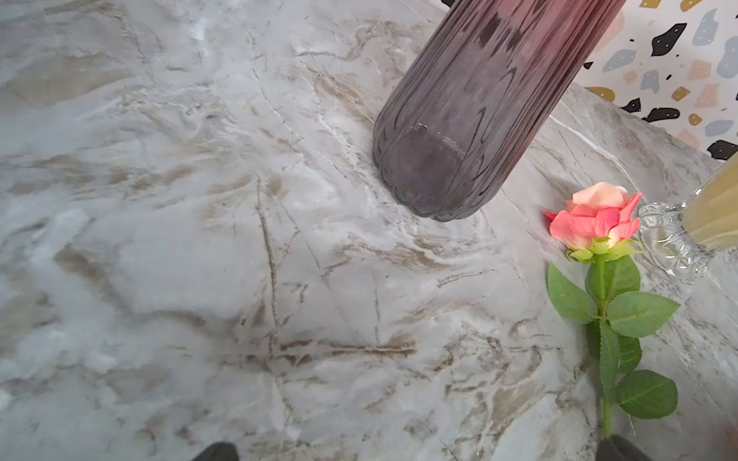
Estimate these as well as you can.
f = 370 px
Depth reading at the point at (73, 134)? Use cm. Answer: 22.3 cm
For this image, determine the depth of the point at (691, 76). Use cm. Answer: 47.7 cm
Please report the distance between the lens and the point at (89, 451). Use cm. Answer: 16.2 cm
Check whether the distance from the camera to the point at (691, 187) is below 30 cm. Return a boolean. Answer: false
From where this photo was taken, how far away is the point at (613, 170)? Use cm. Answer: 40.4 cm
I want to know how far the point at (89, 451) is from the point at (432, 214). Use cm. Answer: 21.1 cm
